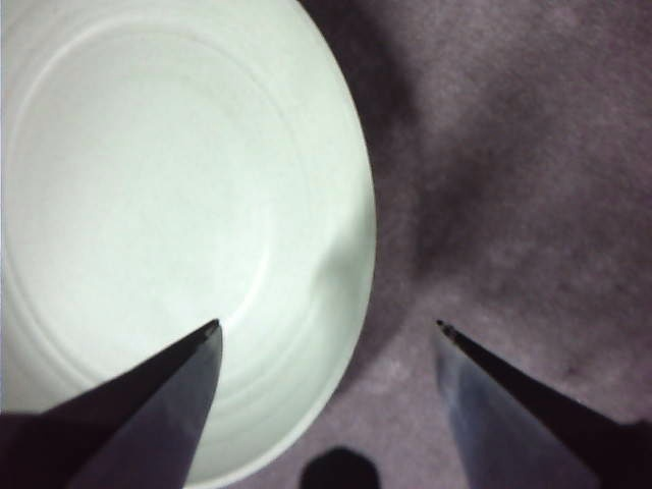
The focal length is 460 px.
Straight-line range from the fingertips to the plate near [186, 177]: 8.6 cm.
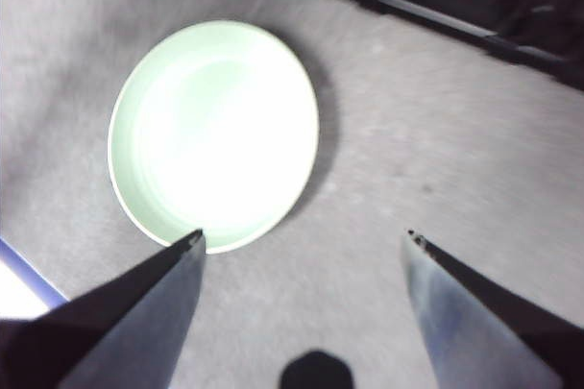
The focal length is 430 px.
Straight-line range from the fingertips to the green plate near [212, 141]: 27.5 cm.
